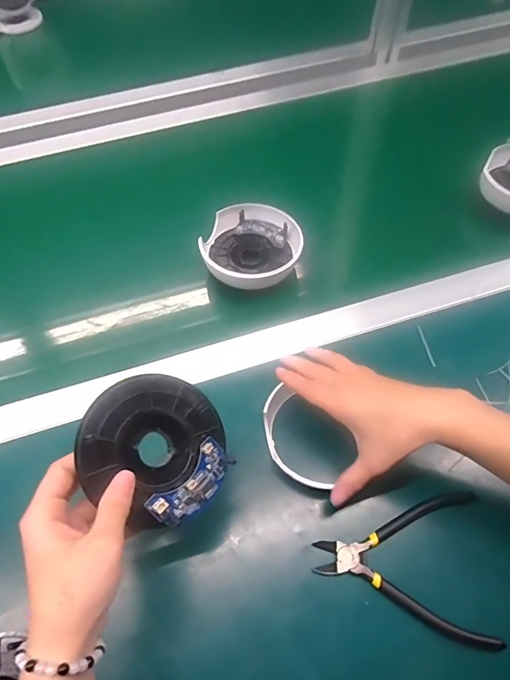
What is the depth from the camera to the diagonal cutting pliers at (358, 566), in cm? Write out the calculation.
Edges: (313, 543), (505, 648)
True span parallel to the image plane ≈ 18.6 cm
Span in the image = √((505 - 313)² + (648 - 543)²) = 219 px
Focal length ≈ 420 px
Depth = focal length · true span / span in the image = 420 · 18.6 / 219 = 35.7 cm
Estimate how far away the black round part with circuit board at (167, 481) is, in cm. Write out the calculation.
Edges: (150, 374), (150, 530)
True span parallel to the image plane ≈ 10.9 cm
Span in the image = 530 - 374 = 156 px
Depth = focal length · true span / span in the image = 420 · 10.9 / 156 = 29.3 cm
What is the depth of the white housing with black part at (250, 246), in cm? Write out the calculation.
Edges: (197, 245), (304, 245)
True span parallel to the image plane ≈ 12.9 cm
Span in the image = 304 - 197 = 107 px
Depth = focal length · true span / span in the image = 420 · 12.9 / 107 = 50.6 cm
